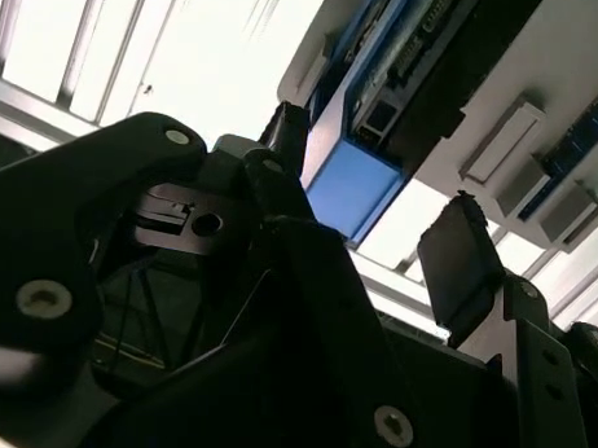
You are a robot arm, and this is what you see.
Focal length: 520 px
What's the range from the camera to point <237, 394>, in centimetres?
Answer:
6.9 centimetres
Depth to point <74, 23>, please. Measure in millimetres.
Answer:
286 millimetres
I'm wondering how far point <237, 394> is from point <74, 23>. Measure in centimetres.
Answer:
27.9 centimetres
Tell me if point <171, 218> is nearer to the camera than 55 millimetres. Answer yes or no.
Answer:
no
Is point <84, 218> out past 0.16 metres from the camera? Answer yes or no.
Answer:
no
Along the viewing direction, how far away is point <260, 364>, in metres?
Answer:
0.075 metres
